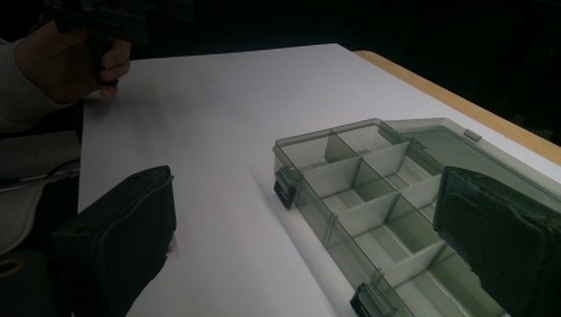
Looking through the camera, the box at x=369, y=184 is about 26 centimetres away.
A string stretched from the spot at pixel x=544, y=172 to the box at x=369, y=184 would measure 24 centimetres.
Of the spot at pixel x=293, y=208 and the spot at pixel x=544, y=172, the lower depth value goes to the spot at pixel x=293, y=208.
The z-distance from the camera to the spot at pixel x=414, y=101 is 46 centimetres.
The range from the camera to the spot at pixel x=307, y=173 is 24 centimetres.
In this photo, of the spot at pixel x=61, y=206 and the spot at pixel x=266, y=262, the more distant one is the spot at pixel x=61, y=206.
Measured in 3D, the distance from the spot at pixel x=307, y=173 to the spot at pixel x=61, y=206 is 29 centimetres.
